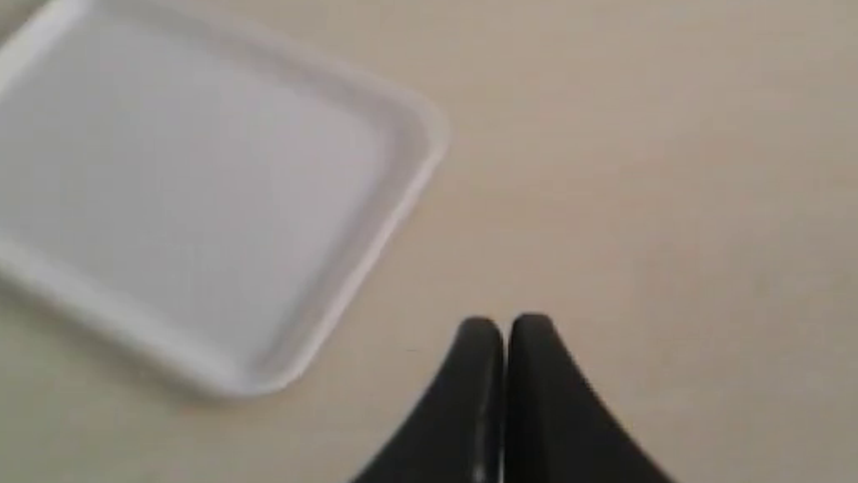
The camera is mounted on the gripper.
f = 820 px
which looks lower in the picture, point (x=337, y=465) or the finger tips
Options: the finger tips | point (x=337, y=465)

point (x=337, y=465)

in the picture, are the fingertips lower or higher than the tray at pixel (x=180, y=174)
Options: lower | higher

lower

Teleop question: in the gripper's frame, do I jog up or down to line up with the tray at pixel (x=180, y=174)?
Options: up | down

down

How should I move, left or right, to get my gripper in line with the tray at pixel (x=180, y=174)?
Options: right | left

left

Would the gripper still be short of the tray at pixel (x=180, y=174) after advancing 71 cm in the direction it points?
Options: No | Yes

No

